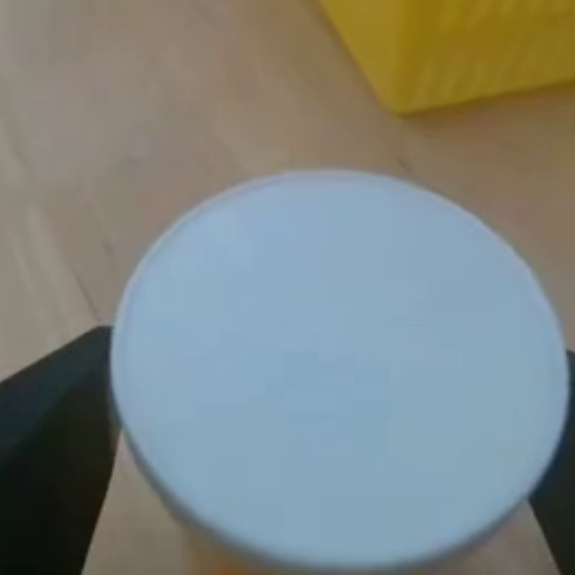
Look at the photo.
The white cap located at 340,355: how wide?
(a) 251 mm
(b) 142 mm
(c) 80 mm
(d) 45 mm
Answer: (d) 45 mm
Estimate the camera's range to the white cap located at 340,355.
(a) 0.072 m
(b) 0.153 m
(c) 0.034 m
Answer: (a) 0.072 m
